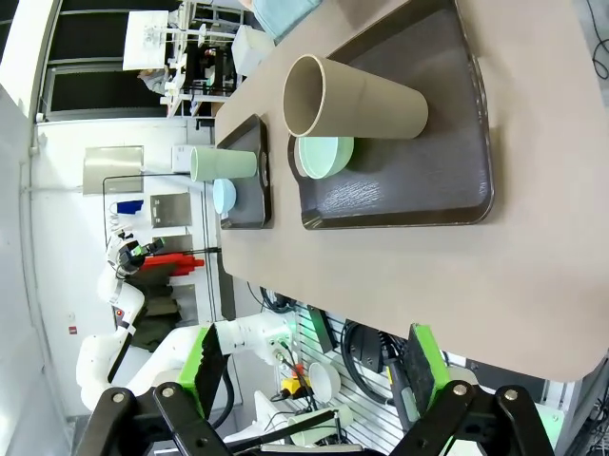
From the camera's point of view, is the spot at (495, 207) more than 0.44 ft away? Yes
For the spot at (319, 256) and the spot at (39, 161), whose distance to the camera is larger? My answer is the spot at (39, 161).
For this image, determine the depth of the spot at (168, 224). 13.9 ft, roughly.
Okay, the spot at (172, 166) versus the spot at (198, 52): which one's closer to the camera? The spot at (198, 52) is closest.
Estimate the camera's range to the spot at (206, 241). The spot at (206, 241) sits about 14.7 ft away.
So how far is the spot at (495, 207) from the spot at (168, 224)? About 14.4 ft.
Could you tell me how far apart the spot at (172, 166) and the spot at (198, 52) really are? About 5.6 ft, straight-line.
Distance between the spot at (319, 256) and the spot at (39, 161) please 14.6 ft or so.
